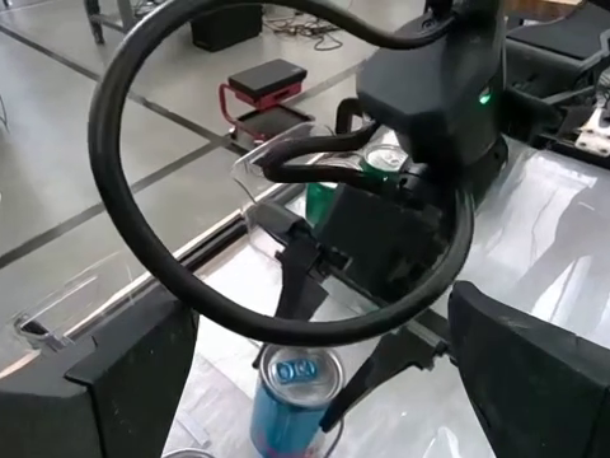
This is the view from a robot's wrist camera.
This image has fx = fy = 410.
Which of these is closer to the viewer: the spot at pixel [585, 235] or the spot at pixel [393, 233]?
The spot at pixel [393, 233] is nearer the lens.
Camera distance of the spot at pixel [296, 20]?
Somewhere near 4.01 meters.
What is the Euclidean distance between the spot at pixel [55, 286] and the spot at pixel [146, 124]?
It's about 1.32 meters.
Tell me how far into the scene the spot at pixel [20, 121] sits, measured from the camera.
Its depth is about 2.54 meters.
